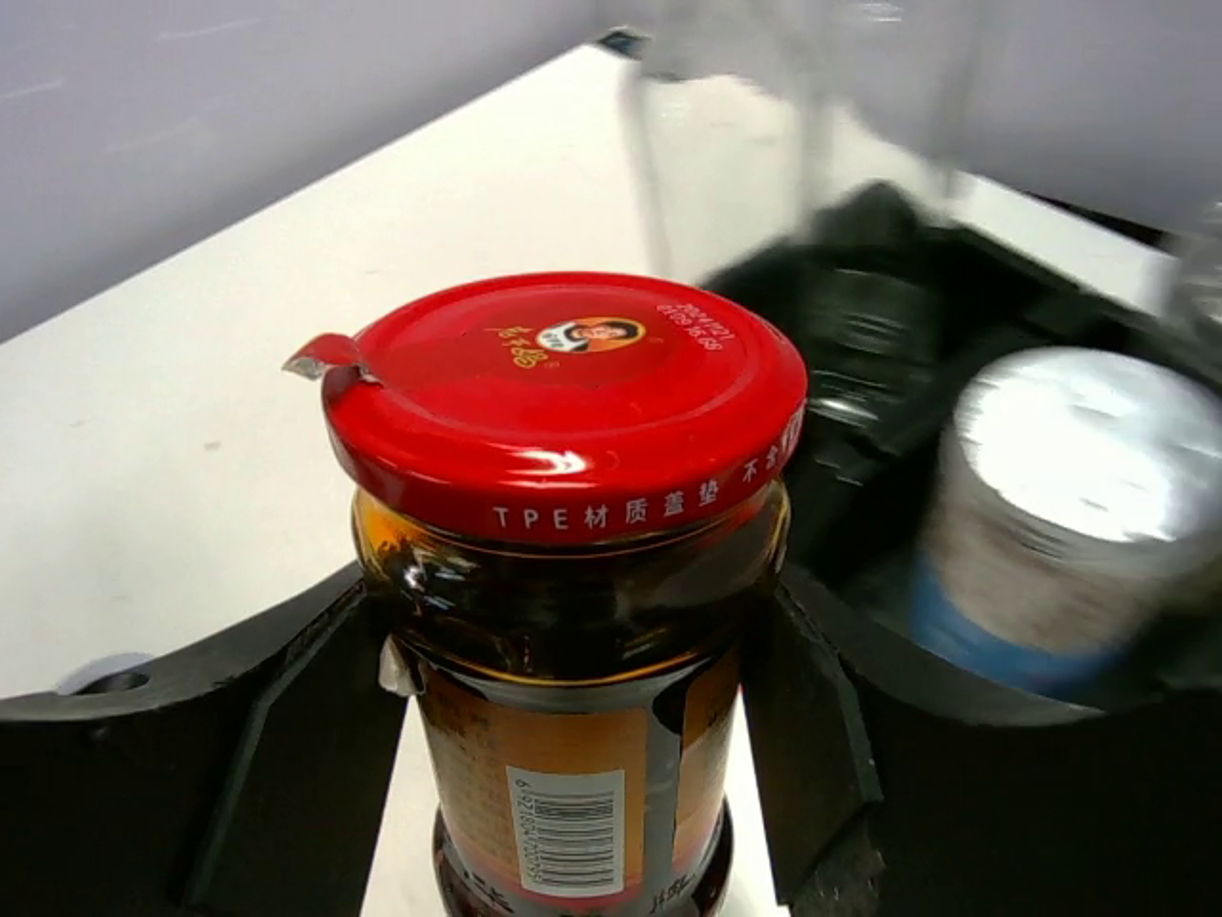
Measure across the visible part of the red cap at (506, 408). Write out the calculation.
Actual size ≈ 5.8 cm
Endpoints: (325, 408), (800, 408)
Size in pixels = 800 − 325 = 475 px
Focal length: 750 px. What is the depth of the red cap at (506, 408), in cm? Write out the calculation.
Distance from the camera = focal length × actual size / size in pixels = 750 × 5.8 / 475 = 9.2 cm
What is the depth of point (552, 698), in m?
0.097
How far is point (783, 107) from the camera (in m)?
0.227
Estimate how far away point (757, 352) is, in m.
0.100
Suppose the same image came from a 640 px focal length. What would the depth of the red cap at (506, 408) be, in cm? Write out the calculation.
Distance from the camera = focal length × actual size / size in pixels = 640 × 5.8 / 475 = 7.8 cm
